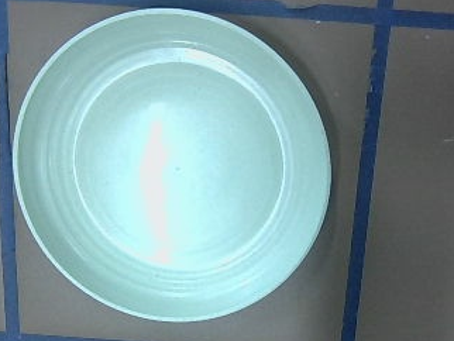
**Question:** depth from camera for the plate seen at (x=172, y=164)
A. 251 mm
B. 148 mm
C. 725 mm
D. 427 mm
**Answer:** D. 427 mm

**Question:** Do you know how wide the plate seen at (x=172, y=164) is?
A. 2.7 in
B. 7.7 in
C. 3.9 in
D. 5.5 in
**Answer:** B. 7.7 in

